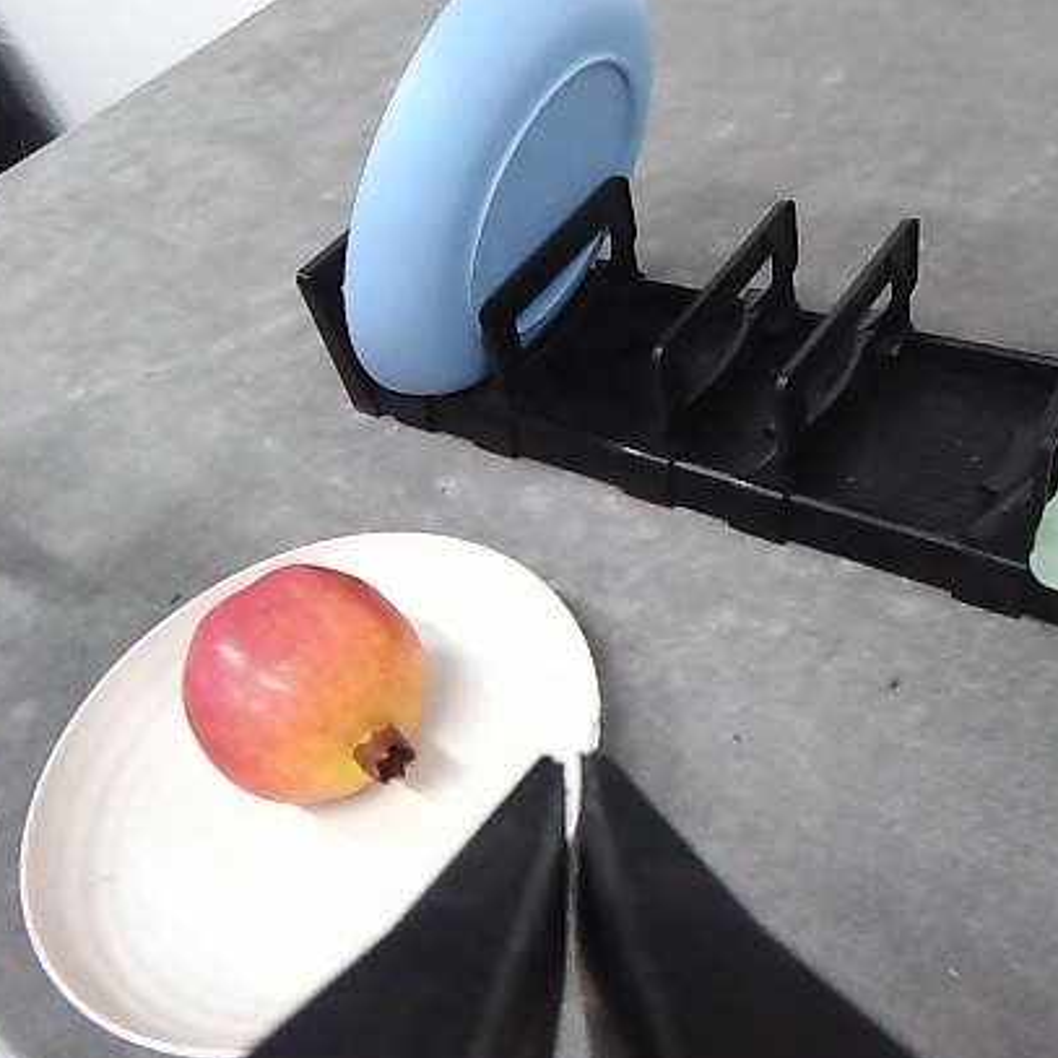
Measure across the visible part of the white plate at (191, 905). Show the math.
Real size ≈ 20.1 cm
Edges: (40, 958), (542, 583)
Size in the image = √((542 - 40)² + (958 - 583)²) = 627 px
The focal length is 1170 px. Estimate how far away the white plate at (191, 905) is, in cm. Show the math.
Distance = focal length × real size / size in the image = 1170 × 20.1 / 627 = 37.5 cm
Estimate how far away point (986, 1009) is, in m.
0.319
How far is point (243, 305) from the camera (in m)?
0.665
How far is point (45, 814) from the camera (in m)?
0.408
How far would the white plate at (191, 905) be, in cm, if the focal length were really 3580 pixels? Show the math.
Distance = focal length × real size / size in the image = 3580 × 20.1 / 627 = 114.8 cm
